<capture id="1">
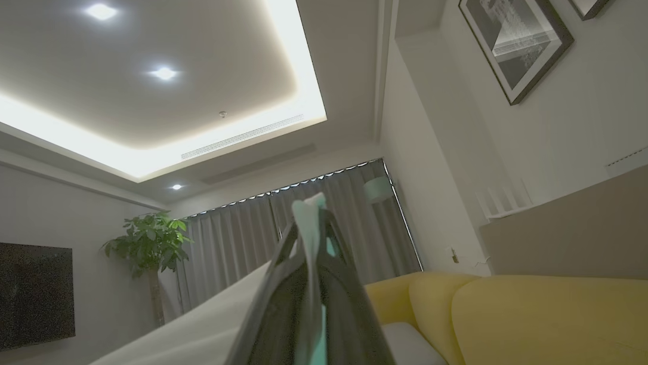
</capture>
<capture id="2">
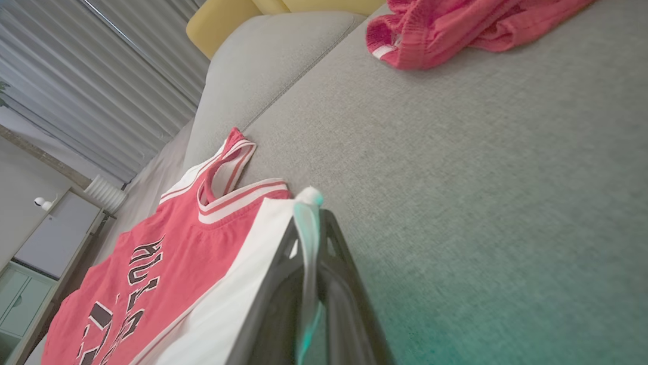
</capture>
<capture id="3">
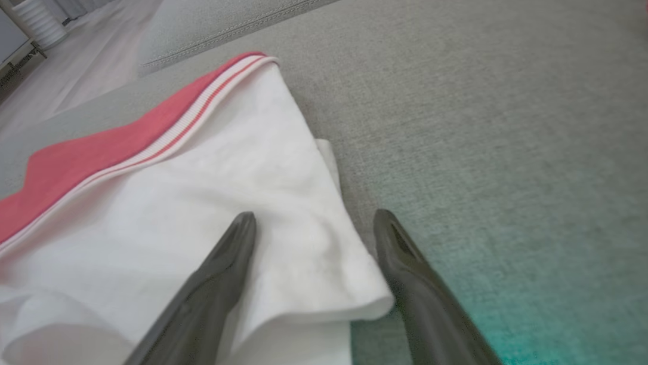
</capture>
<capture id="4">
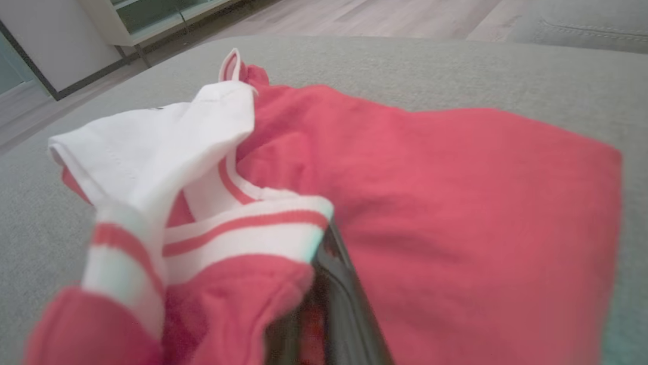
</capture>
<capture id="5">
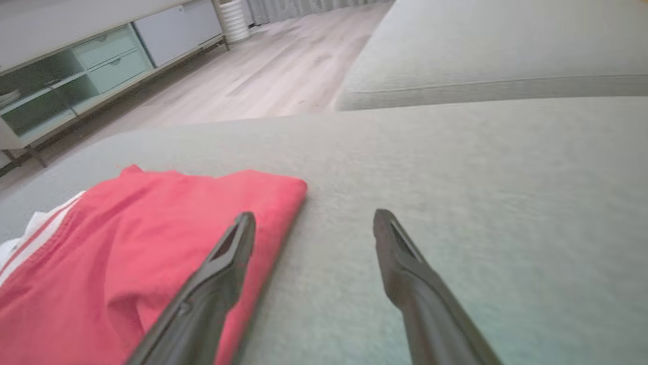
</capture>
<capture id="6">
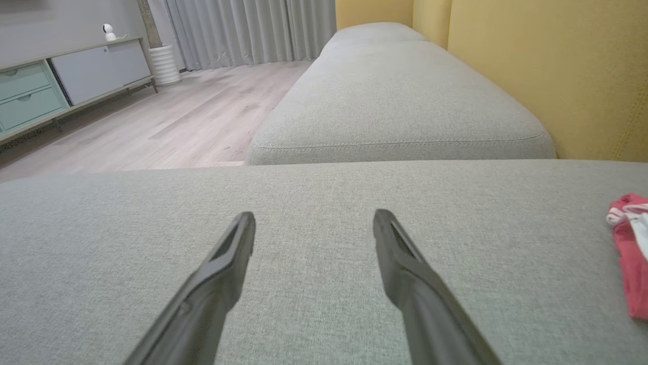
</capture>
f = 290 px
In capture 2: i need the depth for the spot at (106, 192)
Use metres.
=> ~2.89 meters.
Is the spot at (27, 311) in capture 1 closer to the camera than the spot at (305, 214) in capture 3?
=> No.
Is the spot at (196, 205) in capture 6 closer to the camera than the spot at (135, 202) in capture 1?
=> Yes.
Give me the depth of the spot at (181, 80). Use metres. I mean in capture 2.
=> ~3.32 meters.
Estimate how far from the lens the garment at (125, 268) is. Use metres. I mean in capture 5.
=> ~0.16 meters.
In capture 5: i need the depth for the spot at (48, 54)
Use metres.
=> ~1.52 meters.
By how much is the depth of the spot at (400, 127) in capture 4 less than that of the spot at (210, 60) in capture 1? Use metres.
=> 2.05 meters.
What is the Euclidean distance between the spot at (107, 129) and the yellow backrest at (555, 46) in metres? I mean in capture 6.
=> ~2.31 meters.
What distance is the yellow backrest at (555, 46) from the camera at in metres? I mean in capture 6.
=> ~0.54 meters.
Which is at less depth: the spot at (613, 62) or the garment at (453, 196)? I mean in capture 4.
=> The garment at (453, 196).
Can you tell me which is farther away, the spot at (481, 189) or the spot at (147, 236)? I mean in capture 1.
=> The spot at (147, 236).
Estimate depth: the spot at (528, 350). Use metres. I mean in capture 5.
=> ~0.12 meters.
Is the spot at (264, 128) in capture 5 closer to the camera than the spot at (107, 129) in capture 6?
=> Yes.
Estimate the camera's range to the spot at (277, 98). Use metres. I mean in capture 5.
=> ~1.53 meters.
